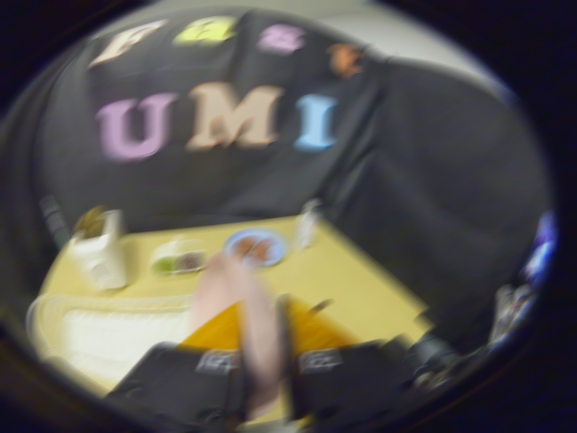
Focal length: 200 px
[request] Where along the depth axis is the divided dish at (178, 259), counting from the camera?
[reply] 53.3 cm
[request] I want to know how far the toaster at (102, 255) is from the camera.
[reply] 29.3 cm
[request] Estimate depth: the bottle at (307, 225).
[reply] 68.1 cm
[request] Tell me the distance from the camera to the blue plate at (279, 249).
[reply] 68.1 cm
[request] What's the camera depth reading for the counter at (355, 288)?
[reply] 55.7 cm
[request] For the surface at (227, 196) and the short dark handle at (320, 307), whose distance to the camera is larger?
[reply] the surface at (227, 196)
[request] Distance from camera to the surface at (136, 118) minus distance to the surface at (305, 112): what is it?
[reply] -33.2 cm
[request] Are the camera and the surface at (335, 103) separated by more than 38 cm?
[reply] yes
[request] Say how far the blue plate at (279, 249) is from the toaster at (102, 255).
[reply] 55.8 cm
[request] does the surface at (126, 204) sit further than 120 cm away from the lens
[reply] no
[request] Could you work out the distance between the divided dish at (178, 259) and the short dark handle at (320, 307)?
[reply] 45.4 cm
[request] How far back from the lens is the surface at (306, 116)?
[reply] 85.2 cm
